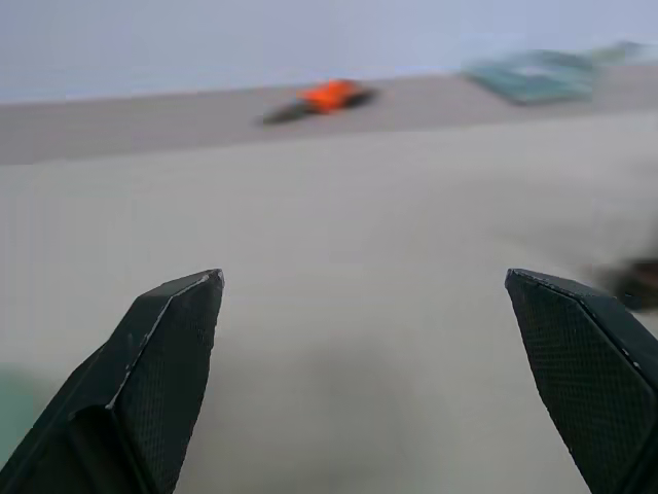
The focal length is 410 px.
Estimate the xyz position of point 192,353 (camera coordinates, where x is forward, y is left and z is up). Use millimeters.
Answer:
(79, 27, -21)

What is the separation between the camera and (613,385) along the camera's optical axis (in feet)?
0.209

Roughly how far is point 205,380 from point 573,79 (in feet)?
1.801

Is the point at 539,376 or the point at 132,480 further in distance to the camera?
the point at 539,376

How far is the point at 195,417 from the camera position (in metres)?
0.079

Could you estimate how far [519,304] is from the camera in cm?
9.6

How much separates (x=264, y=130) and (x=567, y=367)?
1.256ft

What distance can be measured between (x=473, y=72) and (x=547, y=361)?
56.2 centimetres

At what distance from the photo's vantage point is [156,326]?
0.221 feet

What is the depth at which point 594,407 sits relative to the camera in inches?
2.68

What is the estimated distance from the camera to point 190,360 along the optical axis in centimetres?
7.8

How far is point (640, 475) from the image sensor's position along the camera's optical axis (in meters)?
0.060

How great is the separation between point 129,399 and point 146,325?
0.013 meters

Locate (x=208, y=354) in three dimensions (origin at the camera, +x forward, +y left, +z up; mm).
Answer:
(89, 26, -23)

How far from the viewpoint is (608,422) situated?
0.213 feet

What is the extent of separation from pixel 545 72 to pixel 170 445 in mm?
576

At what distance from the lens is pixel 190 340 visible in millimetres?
79

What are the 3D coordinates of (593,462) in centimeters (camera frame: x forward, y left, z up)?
(6.8, -4.5, -3.6)

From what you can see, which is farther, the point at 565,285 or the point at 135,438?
the point at 565,285

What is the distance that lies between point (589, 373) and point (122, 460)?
0.077 metres

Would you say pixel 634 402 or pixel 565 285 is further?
pixel 565 285
